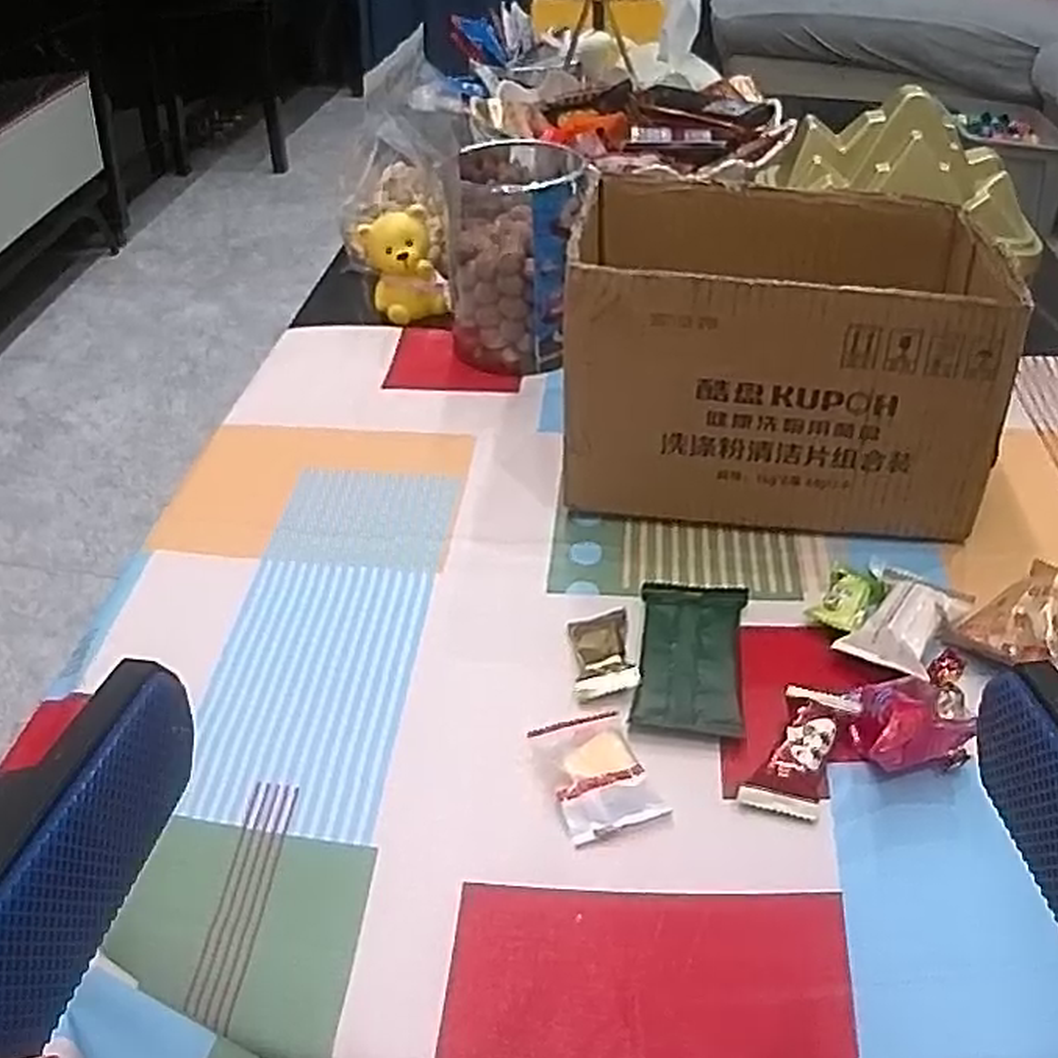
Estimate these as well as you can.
Query: If you subtract the horizontal image position of the yellow bear toy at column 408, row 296 from that of the dark green packet at column 686, row 647, measured from the left edge, is the result positive?
Result: yes
Query: Moving the center of a region of interest from the dark green packet at column 686, row 647 over to the yellow bear toy, is the horizontal move to the left or right?
Result: left
Query: With a single light equally far from each, which of the cardboard box at column 772, row 358 or the dark green packet at column 686, row 647 would shade a tinier patch of the surface behind it?
Result: the dark green packet
Query: Moving the dark green packet at column 686, row 647 and the yellow bear toy only sideways so that one eclipses the other as seen from the camera, which gets eclipsed, the yellow bear toy or the dark green packet at column 686, row 647?
Result: the yellow bear toy
Query: Cutting a taut straight cable from the camera to each object, which object, the dark green packet at column 686, row 647 or the yellow bear toy, gets the shorter cable?
Result: the dark green packet
